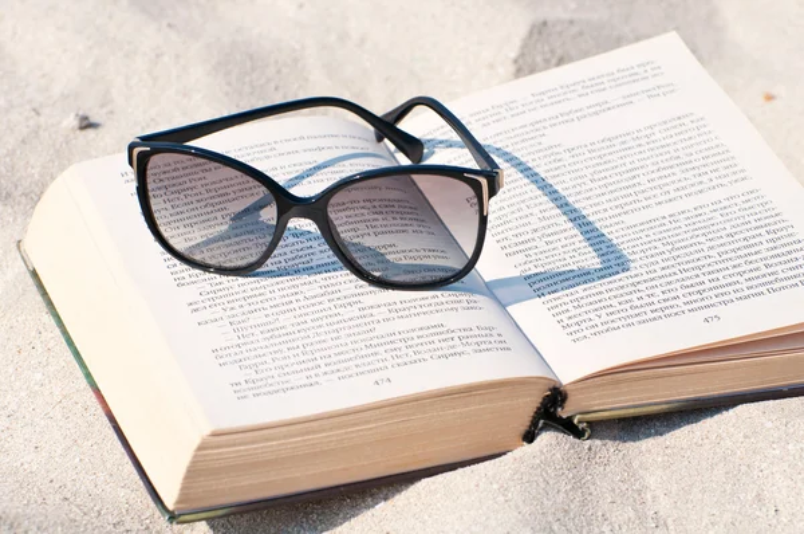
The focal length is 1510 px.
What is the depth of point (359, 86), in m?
0.770
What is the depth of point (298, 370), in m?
0.525
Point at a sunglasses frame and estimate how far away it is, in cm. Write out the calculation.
Location: (320, 201)
Opposite edges: (136, 175), (500, 185)
Size in the image = √((500 - 136)² + (185 - 175)²) = 364 px
Physical size ≈ 14.0 cm
Depth = focal length × physical size / size in the image = 1510 × 14.0 / 364 = 58.1 cm
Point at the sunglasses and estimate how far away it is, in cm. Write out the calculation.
Location: (345, 212)
Opposite edges: (138, 191), (487, 212)
Size in the image = √((487 - 138)² + (212 - 191)²) = 350 px
Physical size ≈ 13.4 cm
Depth = focal length × physical size / size in the image = 1510 × 13.4 / 350 = 57.8 cm
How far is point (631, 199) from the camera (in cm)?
61.8
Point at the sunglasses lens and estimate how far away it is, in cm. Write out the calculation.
Location: (408, 227)
Opposite edges: (330, 220), (479, 231)
Size in the image = √((479 - 330)² + (231 - 220)²) = 149 px
Physical size ≈ 5.8 cm
Depth = focal length × physical size / size in the image = 1510 × 5.8 / 149 = 58.8 cm
